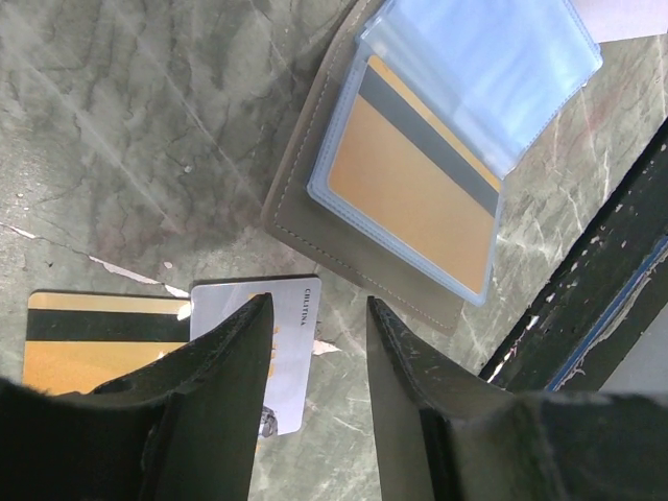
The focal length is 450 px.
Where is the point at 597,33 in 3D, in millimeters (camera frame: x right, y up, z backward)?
(104, 85, -175)

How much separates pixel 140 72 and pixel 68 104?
0.023 meters

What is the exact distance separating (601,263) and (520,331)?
0.217 ft

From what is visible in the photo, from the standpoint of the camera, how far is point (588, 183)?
0.240 m

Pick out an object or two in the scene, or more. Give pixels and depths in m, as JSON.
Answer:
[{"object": "silver card", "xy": [297, 323], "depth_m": 0.197}, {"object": "gold card", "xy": [94, 339], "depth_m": 0.164}, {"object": "holder", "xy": [314, 224], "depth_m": 0.137}]

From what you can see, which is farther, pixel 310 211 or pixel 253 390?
pixel 310 211

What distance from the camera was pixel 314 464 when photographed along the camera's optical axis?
244 millimetres

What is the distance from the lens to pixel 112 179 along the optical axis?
146 mm

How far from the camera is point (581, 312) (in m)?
0.287

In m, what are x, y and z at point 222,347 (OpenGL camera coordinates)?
(-0.024, -0.021, -0.097)

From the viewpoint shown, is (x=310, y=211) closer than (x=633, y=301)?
Yes

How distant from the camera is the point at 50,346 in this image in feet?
0.519

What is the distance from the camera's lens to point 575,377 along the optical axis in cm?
30.8

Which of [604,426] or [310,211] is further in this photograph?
[310,211]

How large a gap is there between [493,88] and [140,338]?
0.167 metres

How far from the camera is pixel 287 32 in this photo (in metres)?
0.150

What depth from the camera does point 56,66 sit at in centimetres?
12.8

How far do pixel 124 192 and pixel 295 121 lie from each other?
63mm
